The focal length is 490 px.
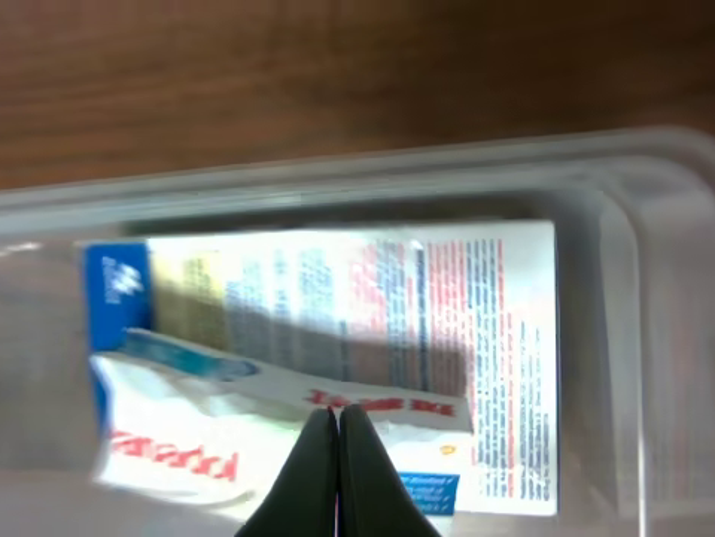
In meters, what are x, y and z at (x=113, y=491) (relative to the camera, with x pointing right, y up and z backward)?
(-0.116, -0.106, -0.223)

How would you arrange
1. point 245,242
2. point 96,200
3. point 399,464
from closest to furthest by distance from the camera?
point 399,464 < point 245,242 < point 96,200

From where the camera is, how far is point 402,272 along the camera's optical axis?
0.538ft

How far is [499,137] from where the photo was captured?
0.19m

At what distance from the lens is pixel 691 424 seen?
19.1cm

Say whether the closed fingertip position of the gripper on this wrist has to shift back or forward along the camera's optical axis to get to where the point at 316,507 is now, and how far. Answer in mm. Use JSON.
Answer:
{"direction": "back", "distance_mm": 35}

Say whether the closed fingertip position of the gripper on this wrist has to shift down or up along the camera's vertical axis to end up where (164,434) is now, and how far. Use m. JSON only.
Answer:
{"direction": "down", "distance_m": 0.019}

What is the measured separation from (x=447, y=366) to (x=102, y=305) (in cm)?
13.0

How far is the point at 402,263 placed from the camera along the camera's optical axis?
164 millimetres

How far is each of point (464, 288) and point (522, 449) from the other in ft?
0.19

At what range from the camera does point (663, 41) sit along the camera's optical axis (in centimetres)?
17.5

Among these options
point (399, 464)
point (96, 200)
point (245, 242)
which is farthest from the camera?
point (96, 200)

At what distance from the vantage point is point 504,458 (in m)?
0.17

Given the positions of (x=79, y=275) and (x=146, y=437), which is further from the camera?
(x=79, y=275)

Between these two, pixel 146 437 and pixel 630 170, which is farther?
pixel 630 170

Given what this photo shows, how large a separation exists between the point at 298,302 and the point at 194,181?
75mm

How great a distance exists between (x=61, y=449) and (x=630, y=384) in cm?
25.3

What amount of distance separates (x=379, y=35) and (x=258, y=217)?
0.09m

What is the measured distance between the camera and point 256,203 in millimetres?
199

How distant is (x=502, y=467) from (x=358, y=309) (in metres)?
0.07

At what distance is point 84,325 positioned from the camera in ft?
0.70

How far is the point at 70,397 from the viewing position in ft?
0.72

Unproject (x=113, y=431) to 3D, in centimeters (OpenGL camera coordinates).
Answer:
(-8.0, -5.3, -15.4)

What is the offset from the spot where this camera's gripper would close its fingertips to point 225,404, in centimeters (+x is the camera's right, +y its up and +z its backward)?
(-3.7, -0.8, -5.3)

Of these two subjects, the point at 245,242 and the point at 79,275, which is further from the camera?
the point at 79,275

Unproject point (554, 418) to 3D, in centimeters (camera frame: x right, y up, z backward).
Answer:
(6.6, -5.0, -16.4)

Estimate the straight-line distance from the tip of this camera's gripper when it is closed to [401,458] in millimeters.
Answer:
58
